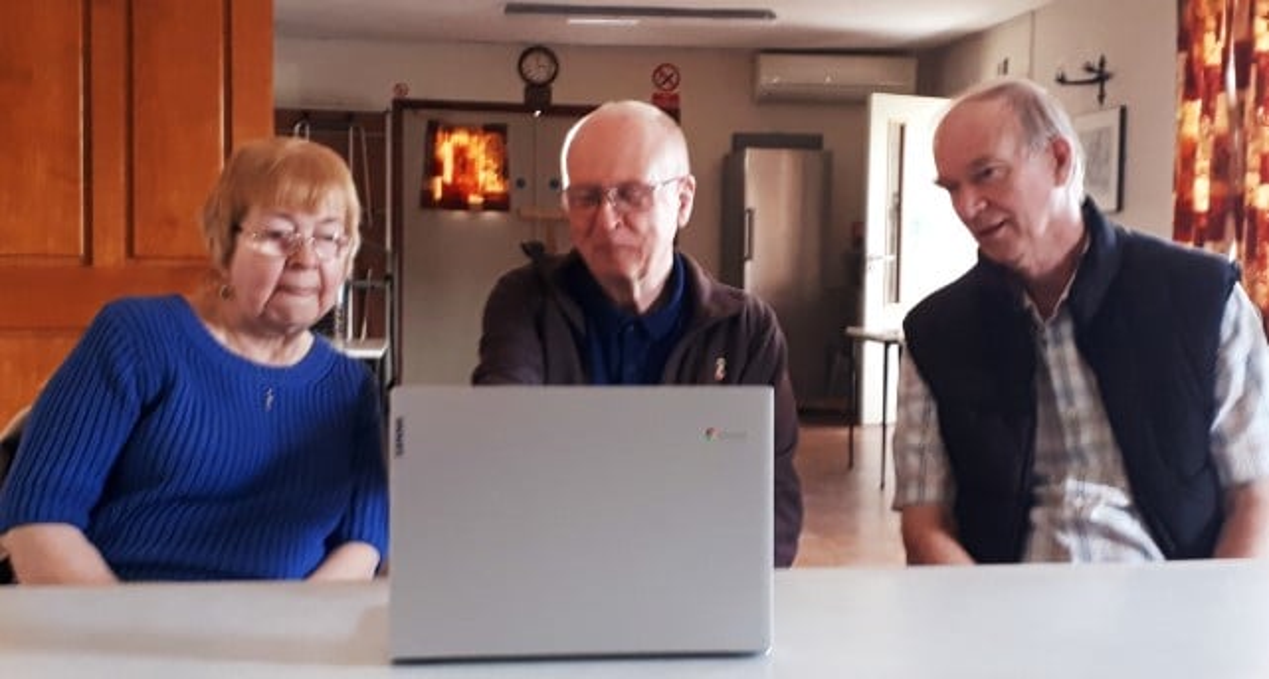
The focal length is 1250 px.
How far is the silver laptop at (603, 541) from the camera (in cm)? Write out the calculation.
Edges: (390, 524), (773, 524)
Actual size ~ 26.5 cm
Size in pixels = 773 - 390 = 383 px
Distance = focal length * actual size / size in pixels = 1250 * 26.5 / 383 = 86.5 cm
